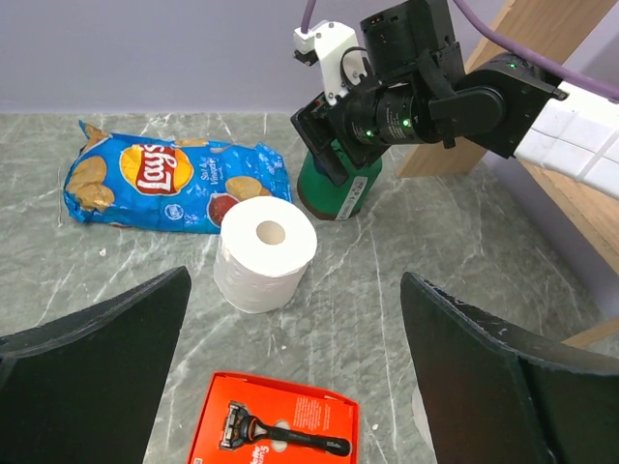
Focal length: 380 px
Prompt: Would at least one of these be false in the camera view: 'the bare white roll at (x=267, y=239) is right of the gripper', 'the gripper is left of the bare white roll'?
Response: yes

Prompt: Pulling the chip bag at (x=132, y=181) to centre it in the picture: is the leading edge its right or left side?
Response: right

